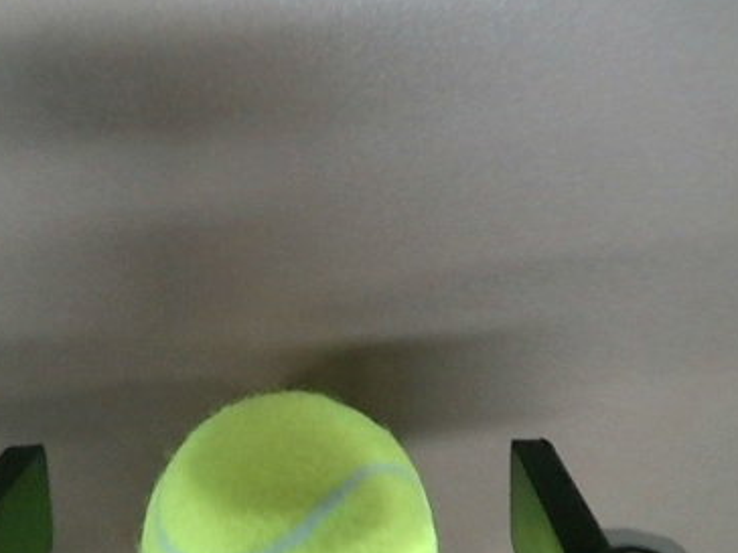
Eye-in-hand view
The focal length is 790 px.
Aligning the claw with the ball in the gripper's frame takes 0.3 centimetres right and 1.0 centimetres down.
